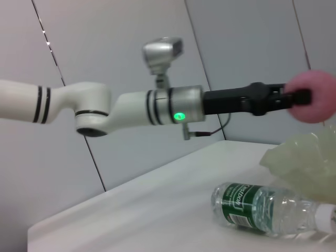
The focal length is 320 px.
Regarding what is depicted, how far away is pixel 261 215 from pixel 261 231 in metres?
0.05

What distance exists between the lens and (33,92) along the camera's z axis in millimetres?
497

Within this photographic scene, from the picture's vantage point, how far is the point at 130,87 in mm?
877

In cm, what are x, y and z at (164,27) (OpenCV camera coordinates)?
(-2.0, -28.2, 91.3)

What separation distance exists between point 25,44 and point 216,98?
544 millimetres

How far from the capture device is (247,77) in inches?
31.36

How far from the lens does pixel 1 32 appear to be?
0.75 meters

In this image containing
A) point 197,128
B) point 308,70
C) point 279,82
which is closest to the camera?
point 308,70

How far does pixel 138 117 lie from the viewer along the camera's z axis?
1.586 ft

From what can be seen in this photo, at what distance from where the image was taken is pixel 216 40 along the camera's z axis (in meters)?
0.86

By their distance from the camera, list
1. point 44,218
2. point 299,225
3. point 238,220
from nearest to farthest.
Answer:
point 299,225 → point 238,220 → point 44,218

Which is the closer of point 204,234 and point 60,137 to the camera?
point 204,234

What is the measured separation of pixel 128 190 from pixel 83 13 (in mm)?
467

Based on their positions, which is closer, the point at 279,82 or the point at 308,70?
the point at 308,70

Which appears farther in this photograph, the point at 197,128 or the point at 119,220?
the point at 197,128

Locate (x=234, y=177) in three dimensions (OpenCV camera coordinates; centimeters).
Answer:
(13.0, 10.5, 66.4)

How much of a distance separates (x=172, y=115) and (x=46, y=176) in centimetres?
47.3

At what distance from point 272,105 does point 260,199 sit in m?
0.13

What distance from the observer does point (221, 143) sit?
0.97 m

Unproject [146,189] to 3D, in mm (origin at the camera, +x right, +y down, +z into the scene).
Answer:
(-60, 151, 766)

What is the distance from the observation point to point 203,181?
27.57 inches

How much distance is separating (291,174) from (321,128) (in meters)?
0.23

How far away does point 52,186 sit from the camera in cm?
80.4
